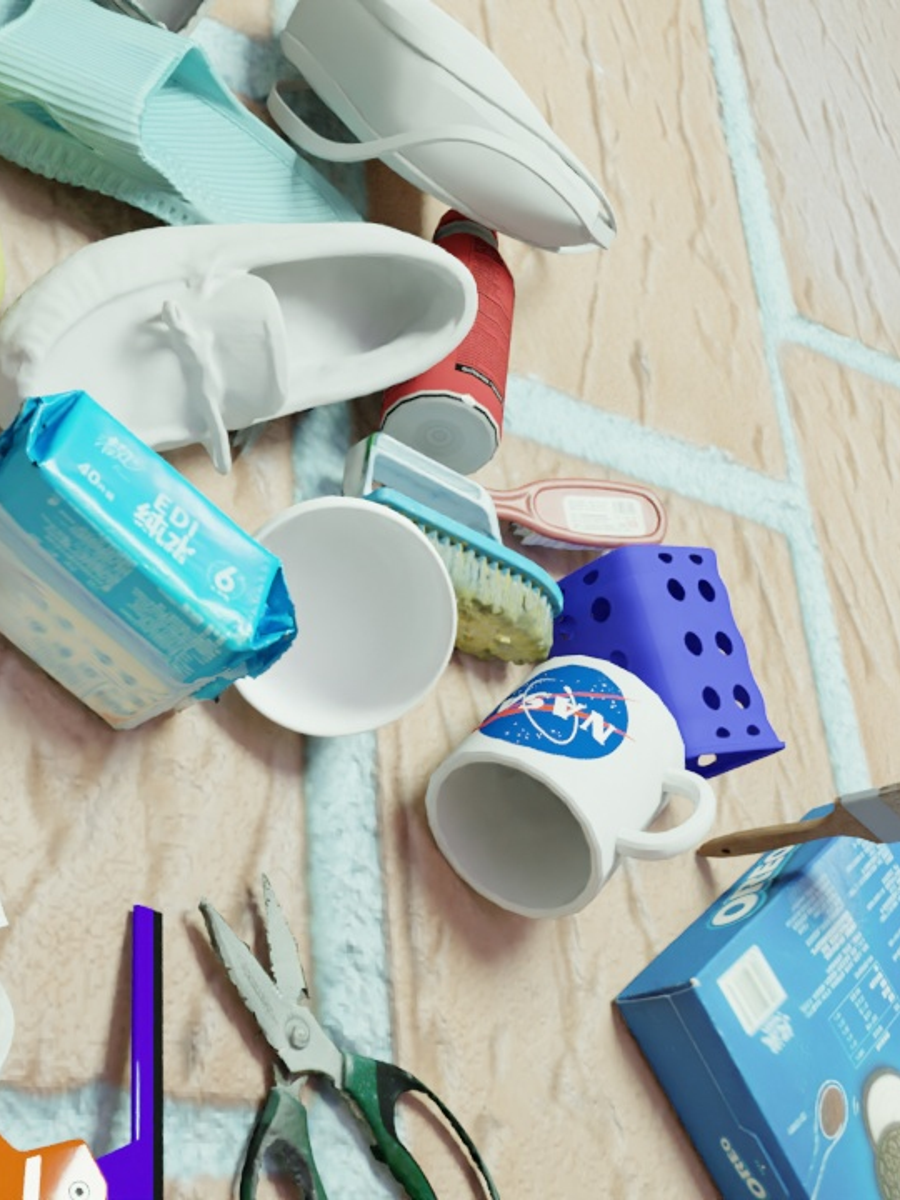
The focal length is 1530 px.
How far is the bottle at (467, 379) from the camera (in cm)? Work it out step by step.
Edges: (493, 231), (423, 454)
Actual span across the line of sight ≈ 12.5 cm
Apparent span = sqrt((493 - 423)^2 + (454 - 231)^2) = 234 px
Distance from the camera = focal length * actual span / apparent span = 1530 * 12.5 / 234 = 81.7 cm
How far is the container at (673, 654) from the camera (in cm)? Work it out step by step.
Edges: (619, 547), (703, 778)
Actual span across the line of sight ≈ 12.9 cm
Apparent span = sqrt((703 - 619)^2 + (778 - 547)^2) = 246 px
Distance from the camera = focal length * actual span / apparent span = 1530 * 12.9 / 246 = 80.2 cm
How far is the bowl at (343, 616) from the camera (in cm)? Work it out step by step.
Edges: (345, 496), (345, 736)
Actual span across the line of sight ≈ 10.7 cm
Apparent span = 736 - 496 = 240 px
Distance from the camera = focal length * actual span / apparent span = 1530 * 10.7 / 240 = 68.2 cm
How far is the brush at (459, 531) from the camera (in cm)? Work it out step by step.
Edges: (373, 432), (538, 663)
Actual span across the line of sight ≈ 14.2 cm
Apparent span = sqrt((538 - 373)^2 + (663 - 432)^2) = 284 px
Distance from the camera = focal length * actual span / apparent span = 1530 * 14.2 / 284 = 76.5 cm
